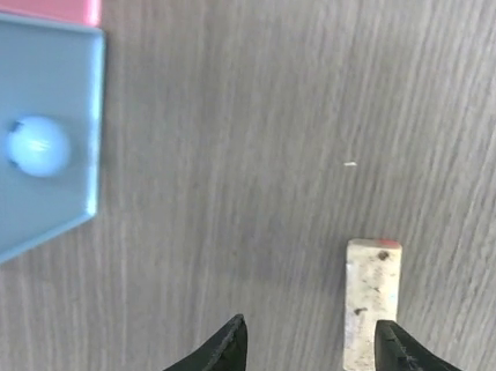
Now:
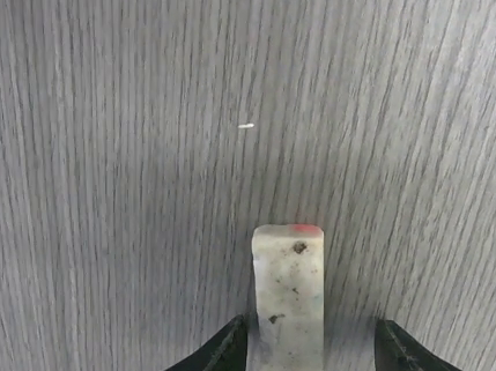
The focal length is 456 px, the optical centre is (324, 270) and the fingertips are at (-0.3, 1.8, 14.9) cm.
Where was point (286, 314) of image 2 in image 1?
[368, 308]
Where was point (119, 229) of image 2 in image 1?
[247, 235]
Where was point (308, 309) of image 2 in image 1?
[385, 305]
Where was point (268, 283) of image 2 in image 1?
[357, 282]
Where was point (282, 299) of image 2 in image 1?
[366, 296]
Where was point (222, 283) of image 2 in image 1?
[318, 283]
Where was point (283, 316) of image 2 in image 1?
[366, 309]
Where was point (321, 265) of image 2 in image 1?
[398, 271]
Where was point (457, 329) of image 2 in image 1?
out of view
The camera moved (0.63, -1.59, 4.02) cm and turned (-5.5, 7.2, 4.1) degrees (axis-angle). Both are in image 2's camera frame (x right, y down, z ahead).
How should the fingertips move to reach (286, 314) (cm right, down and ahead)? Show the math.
Same point in image 1: (368, 308)
Lens distortion: small
Corrected for the turn = (368, 308) rotated by (5.5, -7.2, -4.1) degrees = (312, 263)
Disparity in y = 263 - 314 = -51 px
Pixels from centre = 263 - 270 = -7 px
Depth = (focal length * move down - pixels from centre * move ahead) / disparity = (456 * (-1.59) - (-7) * 4.02) / (-51) = (-725.04 - (-28.14)) / (-51) = -696.9 / (-51) = 13.7 cm
Right of the camera = (x - centre x) * depth / focal length = (286 - 324) * 13.7 / 456 = -1.1 cm
Down from the camera = (y - centre y) * depth / focal length = (314 - 270) * 13.7 / 456 = 1.3 cm
Offset = (right, down, depth) - fingertips = (-1.1, 1.3, 13.7) - (-0.3, 1.8, 14.9) = (-0.8, -0.5, -1.2) cm
If I closed now, would that point be between the fingertips? maybe
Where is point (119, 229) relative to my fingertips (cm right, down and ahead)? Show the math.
Same point in image 1: (247, 235)
Lens distortion: small
Corrected for the turn = (247, 235) rotated by (5.5, -7.2, -4.1) degrees = (181, 197)
Disparity in x = 181 - 119 = 62 px
Pixels from centre = 181 - 324 = -143 px
Depth = (focal length * move right - pixels from centre * move ahead) / disparity = (456 * 0.63 - (-143) * 4.02) / 62 = (287.28 - (-574.86)) / 62 = 862.14 / 62 = 13.9 cm
Right of the camera = (x - centre x) * depth / focal length = (119 - 324) * 13.9 / 456 = -6.2 cm
Down from the camera = (y - centre y) * depth / focal length = (229 - 270) * 13.9 / 456 = -1.2 cm
Offset = (right, down, depth) - fingertips = (-6.2, -1.2, 13.9) - (-0.3, 1.8, 14.9) = (-5.9, -3.0, -1.0) cm
If I closed now, would that point be between the fingertips? no
